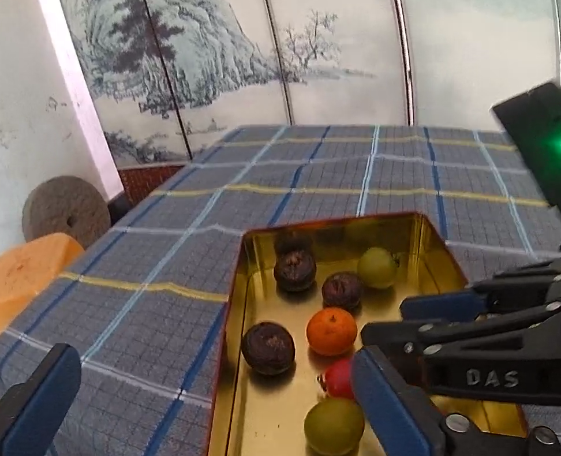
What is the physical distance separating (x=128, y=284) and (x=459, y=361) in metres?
0.348

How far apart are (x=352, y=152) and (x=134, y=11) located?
48.85 inches

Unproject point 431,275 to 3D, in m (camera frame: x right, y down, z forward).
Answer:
(0.144, 0.042, 0.312)

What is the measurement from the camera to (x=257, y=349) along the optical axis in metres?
0.243

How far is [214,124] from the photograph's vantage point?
4.772 ft

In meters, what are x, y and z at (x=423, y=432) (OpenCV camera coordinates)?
(0.035, 0.045, 0.067)

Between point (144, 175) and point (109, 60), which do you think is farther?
point (144, 175)

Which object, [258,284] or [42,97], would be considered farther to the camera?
[42,97]

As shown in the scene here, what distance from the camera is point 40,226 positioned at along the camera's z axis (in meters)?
1.347

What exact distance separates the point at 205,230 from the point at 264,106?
1013 mm

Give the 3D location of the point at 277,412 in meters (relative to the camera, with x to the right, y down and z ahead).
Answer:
(0.002, 0.130, 0.228)

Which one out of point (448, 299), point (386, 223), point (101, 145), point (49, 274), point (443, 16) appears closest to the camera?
point (448, 299)

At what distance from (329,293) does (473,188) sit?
30.1cm

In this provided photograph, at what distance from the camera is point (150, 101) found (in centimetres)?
147.6

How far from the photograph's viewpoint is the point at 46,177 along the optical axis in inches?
57.15

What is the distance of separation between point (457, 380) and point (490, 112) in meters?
1.043

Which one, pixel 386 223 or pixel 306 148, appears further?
pixel 306 148

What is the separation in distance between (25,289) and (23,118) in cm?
110.1

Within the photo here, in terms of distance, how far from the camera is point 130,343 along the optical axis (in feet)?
0.953

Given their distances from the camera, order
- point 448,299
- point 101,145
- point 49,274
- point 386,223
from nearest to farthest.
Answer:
point 448,299
point 386,223
point 49,274
point 101,145

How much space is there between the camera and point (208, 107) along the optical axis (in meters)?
1.416

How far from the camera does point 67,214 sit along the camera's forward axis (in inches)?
58.28

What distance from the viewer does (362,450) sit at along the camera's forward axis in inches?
7.68
